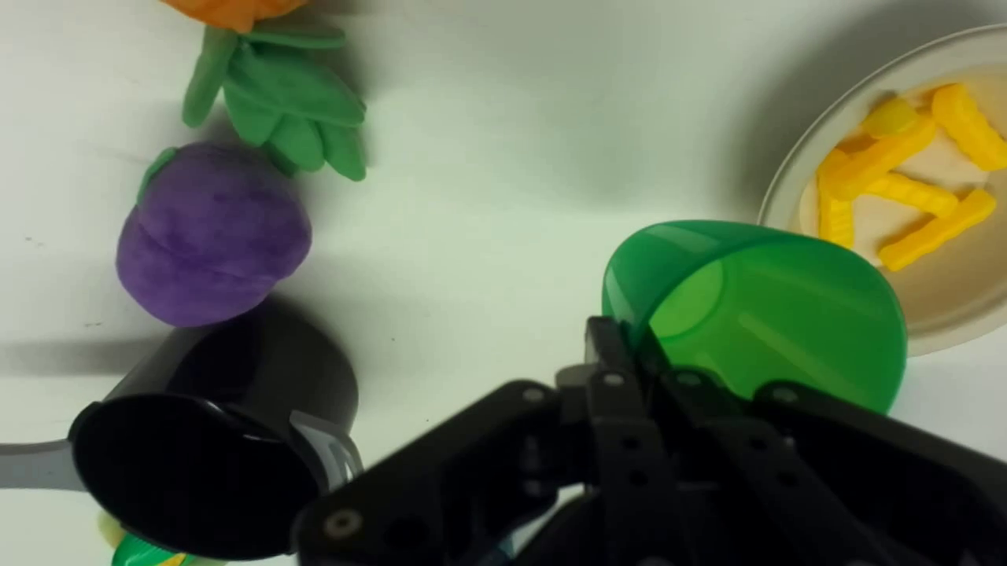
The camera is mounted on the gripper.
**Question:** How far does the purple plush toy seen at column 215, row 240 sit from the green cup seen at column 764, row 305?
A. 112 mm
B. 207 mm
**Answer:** B. 207 mm

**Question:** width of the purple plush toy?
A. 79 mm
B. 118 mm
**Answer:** A. 79 mm

